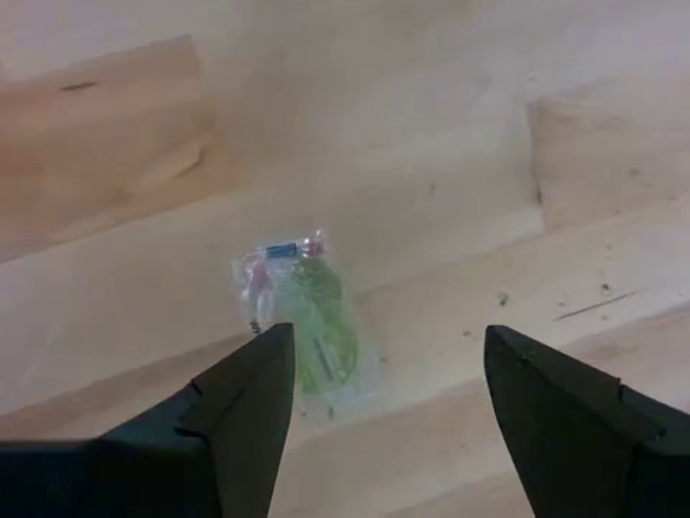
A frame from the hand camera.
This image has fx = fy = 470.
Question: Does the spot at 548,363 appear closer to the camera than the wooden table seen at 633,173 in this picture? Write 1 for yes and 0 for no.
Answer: 1

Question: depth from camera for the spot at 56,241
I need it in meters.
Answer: About 0.134 m.

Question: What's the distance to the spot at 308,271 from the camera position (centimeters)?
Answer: I'd say 14.9 cm.

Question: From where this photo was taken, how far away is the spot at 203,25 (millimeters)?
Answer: 127 mm from the camera.

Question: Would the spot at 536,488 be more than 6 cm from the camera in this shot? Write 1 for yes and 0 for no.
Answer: 1

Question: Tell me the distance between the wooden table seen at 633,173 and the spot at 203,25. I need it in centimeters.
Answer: The distance is about 14.7 cm.

